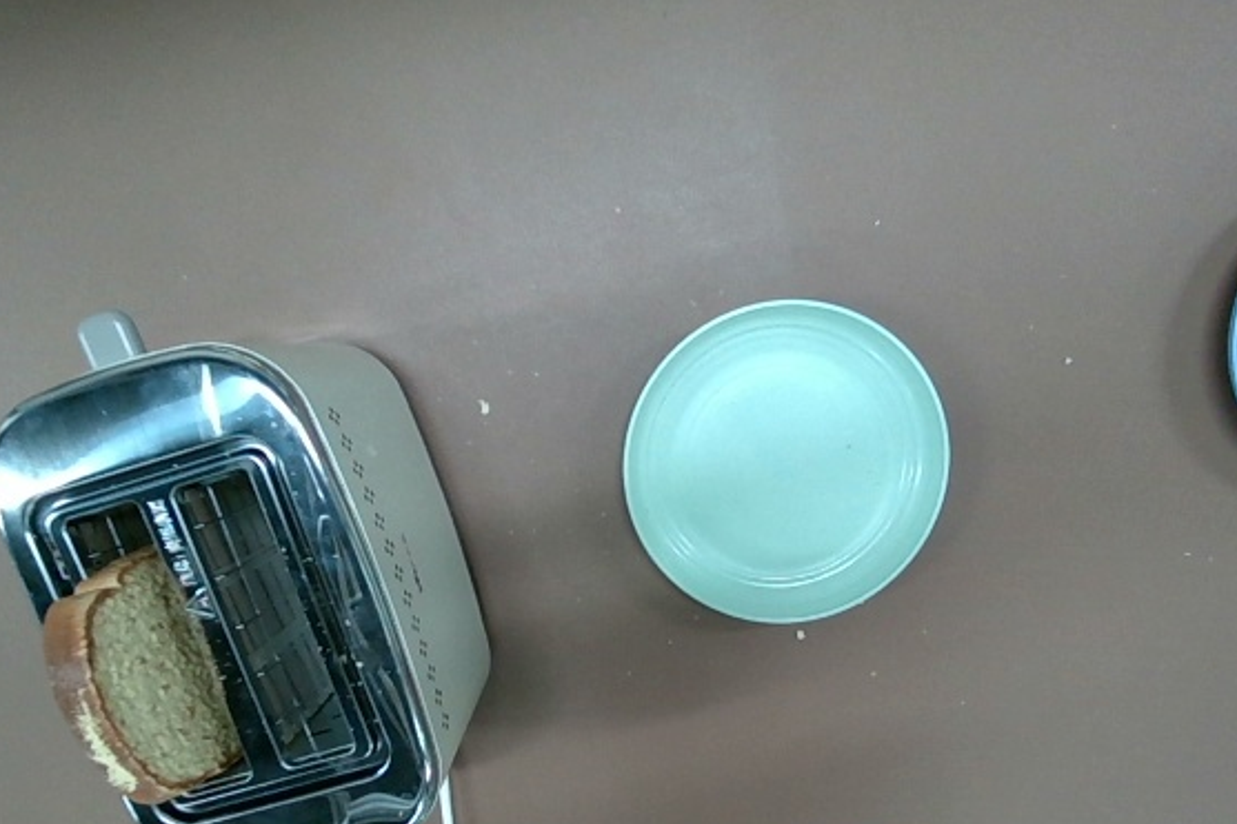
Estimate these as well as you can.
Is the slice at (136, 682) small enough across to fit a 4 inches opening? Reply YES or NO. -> YES
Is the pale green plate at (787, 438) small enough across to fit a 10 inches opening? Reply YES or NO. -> YES
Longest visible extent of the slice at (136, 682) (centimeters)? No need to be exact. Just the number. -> 10
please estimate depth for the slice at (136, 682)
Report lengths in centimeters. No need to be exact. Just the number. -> 36
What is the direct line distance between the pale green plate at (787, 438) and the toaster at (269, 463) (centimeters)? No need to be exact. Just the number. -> 31
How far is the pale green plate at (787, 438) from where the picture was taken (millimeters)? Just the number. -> 539
